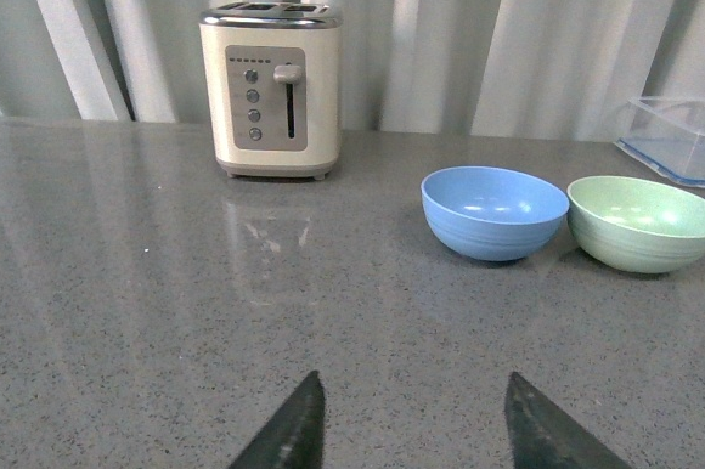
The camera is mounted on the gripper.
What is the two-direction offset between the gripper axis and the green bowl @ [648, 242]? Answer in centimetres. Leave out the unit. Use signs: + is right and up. 22.0, -9.3
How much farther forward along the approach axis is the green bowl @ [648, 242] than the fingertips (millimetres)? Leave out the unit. 274
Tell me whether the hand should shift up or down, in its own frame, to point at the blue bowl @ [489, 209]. down
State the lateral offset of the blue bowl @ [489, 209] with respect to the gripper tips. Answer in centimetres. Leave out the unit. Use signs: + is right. 12.1
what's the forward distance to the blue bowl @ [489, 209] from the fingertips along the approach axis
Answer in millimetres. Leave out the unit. 391
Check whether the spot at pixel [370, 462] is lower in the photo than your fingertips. yes
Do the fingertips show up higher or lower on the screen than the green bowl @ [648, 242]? lower
